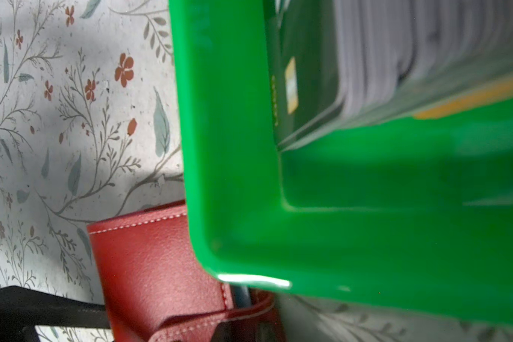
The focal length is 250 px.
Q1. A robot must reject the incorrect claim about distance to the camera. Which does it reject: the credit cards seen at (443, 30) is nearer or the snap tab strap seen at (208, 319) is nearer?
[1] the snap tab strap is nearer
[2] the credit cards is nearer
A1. 1

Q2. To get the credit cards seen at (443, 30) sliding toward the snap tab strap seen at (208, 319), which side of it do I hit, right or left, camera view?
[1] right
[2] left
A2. 1

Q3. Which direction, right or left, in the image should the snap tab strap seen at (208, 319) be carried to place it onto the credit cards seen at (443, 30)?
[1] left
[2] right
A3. 2

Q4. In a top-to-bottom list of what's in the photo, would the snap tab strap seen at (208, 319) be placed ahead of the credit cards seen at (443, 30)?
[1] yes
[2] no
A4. 2

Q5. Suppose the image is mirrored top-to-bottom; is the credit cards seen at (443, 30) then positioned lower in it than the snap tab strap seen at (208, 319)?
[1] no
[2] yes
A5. 2

